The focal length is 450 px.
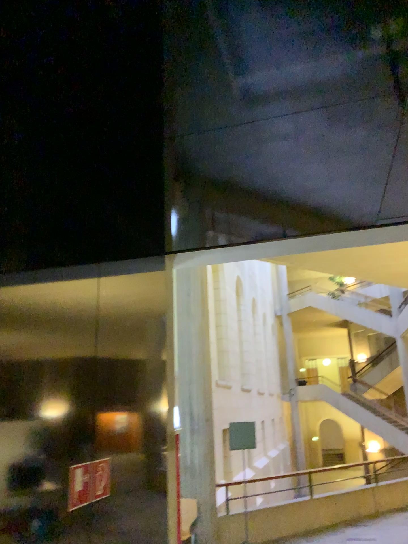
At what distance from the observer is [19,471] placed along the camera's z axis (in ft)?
4.42

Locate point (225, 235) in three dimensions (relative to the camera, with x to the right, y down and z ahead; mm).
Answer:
(150, -205, 3057)

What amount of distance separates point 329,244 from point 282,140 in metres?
1.27

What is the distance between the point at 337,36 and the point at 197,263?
1.92m

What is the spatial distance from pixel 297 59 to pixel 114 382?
146cm

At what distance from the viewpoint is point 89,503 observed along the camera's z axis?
1711mm

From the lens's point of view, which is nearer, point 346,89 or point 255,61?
point 255,61

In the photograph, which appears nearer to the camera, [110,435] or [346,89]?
[346,89]

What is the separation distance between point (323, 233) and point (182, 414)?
141 cm

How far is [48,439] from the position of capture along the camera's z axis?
1.49 m

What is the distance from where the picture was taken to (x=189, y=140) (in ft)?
5.98

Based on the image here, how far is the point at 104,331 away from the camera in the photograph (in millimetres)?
1962

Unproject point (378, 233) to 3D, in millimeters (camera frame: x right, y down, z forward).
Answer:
(1043, -193, 2689)

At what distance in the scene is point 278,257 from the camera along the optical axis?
120 inches

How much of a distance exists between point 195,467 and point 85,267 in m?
1.52

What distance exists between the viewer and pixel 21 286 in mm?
1451

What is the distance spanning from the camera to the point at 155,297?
2537 mm

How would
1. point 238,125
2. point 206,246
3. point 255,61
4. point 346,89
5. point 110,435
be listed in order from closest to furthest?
point 255,61, point 346,89, point 238,125, point 110,435, point 206,246

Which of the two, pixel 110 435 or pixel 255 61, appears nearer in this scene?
pixel 255 61

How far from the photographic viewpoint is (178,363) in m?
2.86

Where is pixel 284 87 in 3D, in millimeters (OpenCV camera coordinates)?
(265, -582, 1467)

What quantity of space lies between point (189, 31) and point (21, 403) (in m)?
1.19

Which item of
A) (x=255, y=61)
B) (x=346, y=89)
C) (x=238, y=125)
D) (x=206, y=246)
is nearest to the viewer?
(x=255, y=61)
